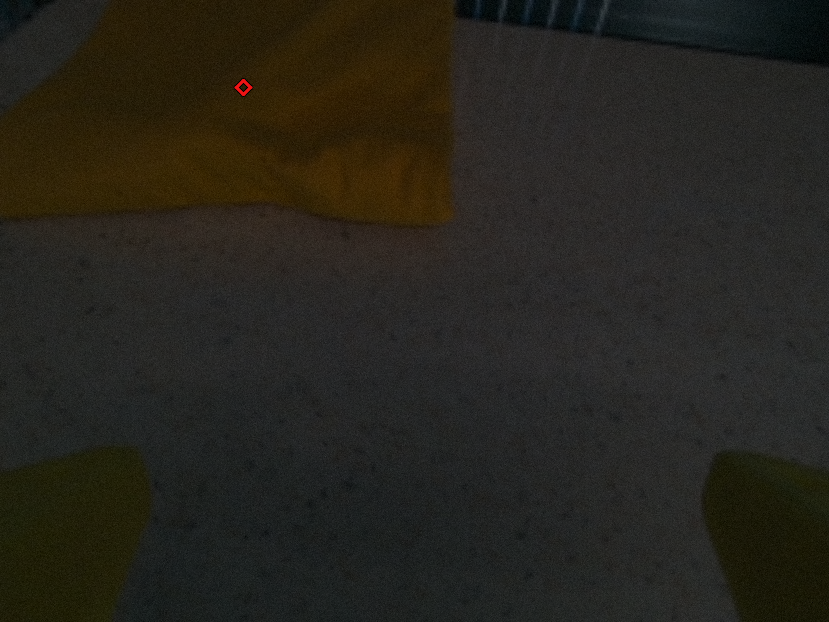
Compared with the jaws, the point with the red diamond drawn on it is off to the left.
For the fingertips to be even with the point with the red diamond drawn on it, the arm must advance 18 cm.
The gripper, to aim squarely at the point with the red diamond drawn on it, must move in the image up.
